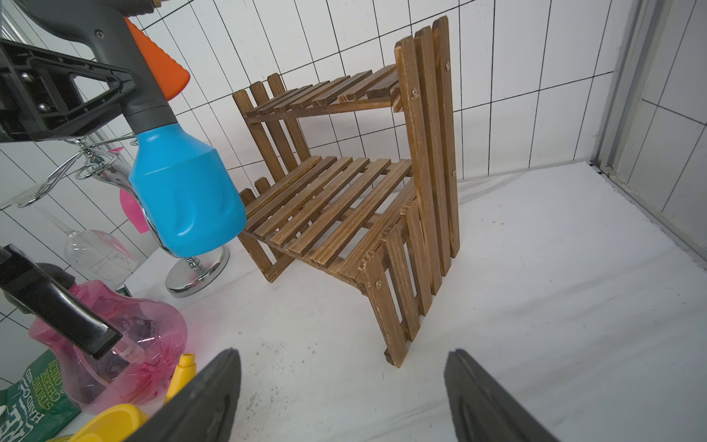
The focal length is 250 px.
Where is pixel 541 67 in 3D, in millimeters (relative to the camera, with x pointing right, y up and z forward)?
(338, 245, 421)

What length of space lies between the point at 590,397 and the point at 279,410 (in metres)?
0.33

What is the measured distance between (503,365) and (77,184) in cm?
101.3

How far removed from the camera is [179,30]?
52.3 cm

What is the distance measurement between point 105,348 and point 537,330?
0.49 meters

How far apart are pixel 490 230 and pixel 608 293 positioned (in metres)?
0.16

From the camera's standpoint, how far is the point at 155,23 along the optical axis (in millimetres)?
525

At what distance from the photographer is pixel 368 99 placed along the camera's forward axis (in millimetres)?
236

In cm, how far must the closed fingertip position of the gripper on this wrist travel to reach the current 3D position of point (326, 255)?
17.5

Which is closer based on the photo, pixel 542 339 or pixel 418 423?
pixel 418 423

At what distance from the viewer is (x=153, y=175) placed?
9.94 inches

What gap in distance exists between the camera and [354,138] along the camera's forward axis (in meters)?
0.58

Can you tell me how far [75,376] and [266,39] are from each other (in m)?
0.60

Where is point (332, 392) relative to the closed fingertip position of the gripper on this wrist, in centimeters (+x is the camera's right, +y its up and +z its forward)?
(-1.4, -14.8, 21.2)

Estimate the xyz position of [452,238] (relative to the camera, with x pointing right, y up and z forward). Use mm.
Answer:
(166, -25, 377)

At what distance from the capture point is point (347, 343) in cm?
34.9

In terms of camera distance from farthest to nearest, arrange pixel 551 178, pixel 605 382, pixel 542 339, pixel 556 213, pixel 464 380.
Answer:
pixel 551 178
pixel 556 213
pixel 542 339
pixel 605 382
pixel 464 380

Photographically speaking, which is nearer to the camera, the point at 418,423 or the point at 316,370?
the point at 418,423

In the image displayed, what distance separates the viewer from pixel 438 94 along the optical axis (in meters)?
0.27

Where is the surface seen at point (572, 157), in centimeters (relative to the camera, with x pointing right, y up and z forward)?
(46.1, 12.1, 49.6)

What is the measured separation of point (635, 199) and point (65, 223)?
4.047ft

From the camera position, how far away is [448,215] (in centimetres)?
35.4

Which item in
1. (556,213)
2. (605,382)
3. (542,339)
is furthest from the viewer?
(556,213)

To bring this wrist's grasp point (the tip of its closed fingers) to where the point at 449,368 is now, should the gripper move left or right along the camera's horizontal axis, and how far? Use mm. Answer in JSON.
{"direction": "right", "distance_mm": 40}

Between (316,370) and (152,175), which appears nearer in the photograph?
(152,175)

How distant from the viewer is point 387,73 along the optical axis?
0.883 ft

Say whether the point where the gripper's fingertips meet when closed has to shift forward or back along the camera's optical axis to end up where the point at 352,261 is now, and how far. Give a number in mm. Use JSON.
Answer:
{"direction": "forward", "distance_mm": 155}
